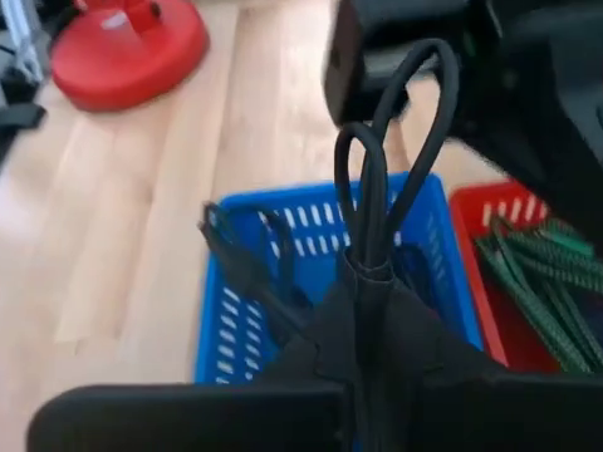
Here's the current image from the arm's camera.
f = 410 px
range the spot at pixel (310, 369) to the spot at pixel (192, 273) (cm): 21
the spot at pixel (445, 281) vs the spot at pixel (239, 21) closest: spot at pixel (445, 281)
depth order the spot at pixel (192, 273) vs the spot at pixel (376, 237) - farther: spot at pixel (192, 273)
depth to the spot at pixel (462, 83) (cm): 13
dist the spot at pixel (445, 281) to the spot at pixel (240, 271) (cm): 9
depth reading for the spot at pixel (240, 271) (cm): 19
